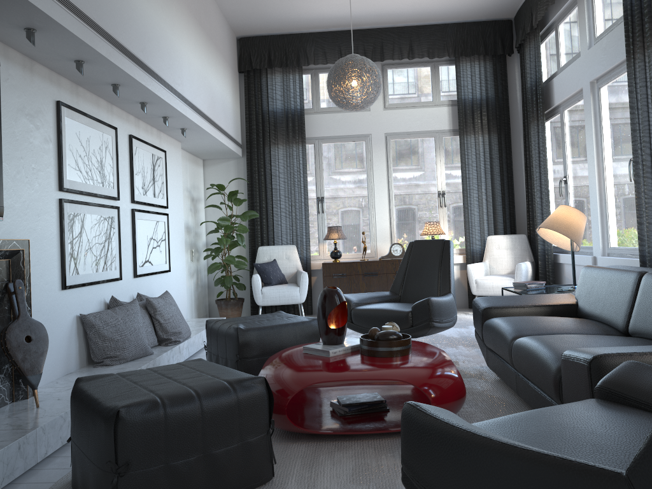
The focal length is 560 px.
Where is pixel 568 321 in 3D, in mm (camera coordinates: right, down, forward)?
(1276, 527, 2972)

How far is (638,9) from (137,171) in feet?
12.2

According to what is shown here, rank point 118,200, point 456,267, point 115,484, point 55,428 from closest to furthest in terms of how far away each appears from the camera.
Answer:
point 115,484 < point 55,428 < point 118,200 < point 456,267

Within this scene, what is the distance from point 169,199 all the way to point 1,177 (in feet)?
8.73

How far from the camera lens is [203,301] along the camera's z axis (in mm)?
6500

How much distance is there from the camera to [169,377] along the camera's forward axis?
6.71 ft

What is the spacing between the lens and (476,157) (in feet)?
21.1

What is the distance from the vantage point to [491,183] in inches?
254

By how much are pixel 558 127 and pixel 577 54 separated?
0.83 metres

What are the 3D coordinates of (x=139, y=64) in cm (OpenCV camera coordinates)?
(-120, -101, 363)

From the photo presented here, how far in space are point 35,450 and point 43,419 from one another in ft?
0.51

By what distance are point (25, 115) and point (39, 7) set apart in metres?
0.73

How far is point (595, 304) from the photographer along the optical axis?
10.2ft

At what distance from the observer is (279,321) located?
3.44 meters

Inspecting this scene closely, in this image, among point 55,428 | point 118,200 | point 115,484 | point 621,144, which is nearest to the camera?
point 115,484

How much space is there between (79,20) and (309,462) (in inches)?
90.5

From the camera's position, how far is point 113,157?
3946 mm

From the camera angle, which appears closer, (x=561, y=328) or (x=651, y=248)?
(x=561, y=328)

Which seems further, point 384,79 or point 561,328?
point 384,79

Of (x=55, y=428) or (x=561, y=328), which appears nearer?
(x=55, y=428)

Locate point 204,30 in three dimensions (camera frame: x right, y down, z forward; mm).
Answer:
(-1118, -1751, 5172)

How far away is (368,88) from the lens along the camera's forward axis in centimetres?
534

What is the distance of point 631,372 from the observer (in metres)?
1.60
